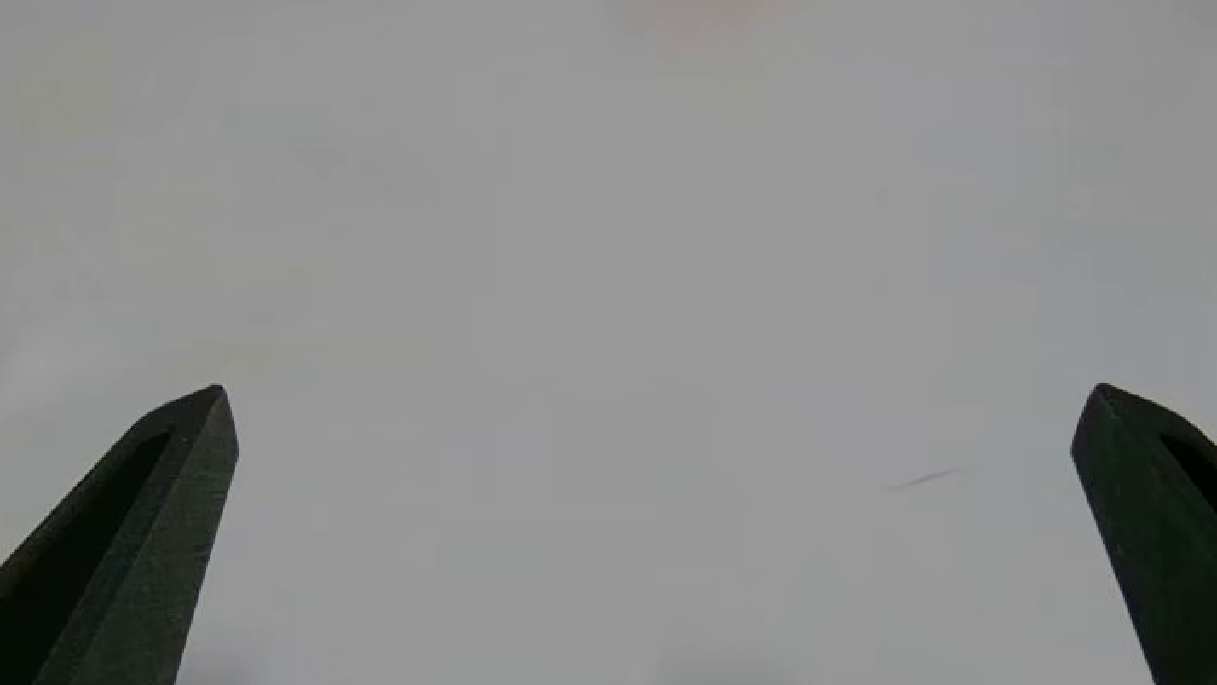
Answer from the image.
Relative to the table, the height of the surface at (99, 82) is 0.0 cm.
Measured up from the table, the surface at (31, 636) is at 11.2 cm.
